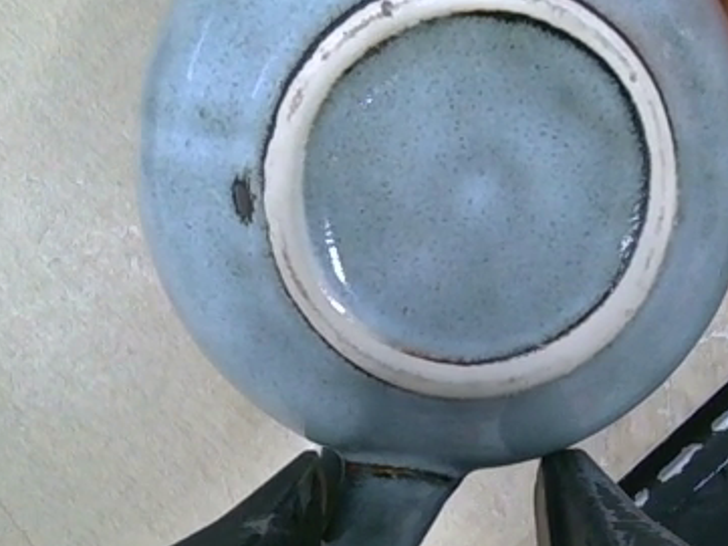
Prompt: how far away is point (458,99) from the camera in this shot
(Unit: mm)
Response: About 99 millimetres.

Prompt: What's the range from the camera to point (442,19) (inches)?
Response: Point (442,19) sits about 3.9 inches away.

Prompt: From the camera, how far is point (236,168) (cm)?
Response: Point (236,168) sits about 10.3 centimetres away.

